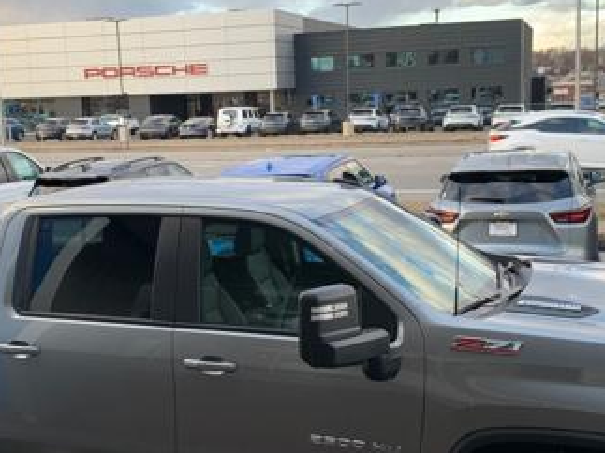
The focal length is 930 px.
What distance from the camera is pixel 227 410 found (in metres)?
3.68

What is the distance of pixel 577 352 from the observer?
131 inches

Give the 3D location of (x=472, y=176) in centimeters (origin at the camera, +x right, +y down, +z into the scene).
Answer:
(171, -49, 950)

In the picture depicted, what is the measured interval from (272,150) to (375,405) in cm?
3751

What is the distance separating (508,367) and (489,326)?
170mm

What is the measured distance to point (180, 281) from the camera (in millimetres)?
3841

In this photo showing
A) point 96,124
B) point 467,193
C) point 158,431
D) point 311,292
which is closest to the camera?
point 311,292

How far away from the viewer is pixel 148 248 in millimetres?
3947

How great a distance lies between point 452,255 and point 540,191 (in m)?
5.25

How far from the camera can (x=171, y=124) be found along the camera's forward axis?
68.2 meters

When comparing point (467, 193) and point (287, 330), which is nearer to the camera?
point (287, 330)

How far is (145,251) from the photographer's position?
395 cm

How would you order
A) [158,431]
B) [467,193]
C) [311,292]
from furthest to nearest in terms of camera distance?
[467,193] → [158,431] → [311,292]

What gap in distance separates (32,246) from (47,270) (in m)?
0.13

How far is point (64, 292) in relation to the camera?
4.03 m

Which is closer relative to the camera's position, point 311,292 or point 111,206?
point 311,292

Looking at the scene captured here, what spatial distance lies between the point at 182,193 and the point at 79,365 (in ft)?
2.84

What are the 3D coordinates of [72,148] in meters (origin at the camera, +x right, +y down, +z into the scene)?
(-13.25, -4.46, 53.02)

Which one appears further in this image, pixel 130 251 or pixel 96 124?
pixel 96 124

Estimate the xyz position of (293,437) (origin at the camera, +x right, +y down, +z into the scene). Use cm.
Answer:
(-4, 82, 359)

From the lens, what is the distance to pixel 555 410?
330 centimetres

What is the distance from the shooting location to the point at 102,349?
12.7 feet

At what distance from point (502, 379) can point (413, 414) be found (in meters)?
0.35
